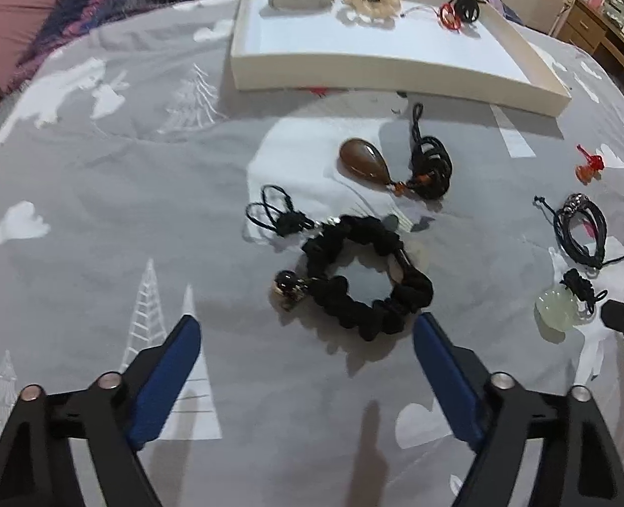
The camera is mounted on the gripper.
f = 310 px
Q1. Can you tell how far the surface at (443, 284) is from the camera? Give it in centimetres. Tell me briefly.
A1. From the viewpoint of this photo, the surface at (443, 284) is 16.3 cm away.

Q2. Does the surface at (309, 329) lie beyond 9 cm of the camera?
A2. Yes

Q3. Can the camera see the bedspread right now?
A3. Yes

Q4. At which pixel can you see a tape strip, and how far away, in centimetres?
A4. I can't find the tape strip in this picture.

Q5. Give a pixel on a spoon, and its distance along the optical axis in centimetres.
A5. I can't tell, because I don't see any spoon.

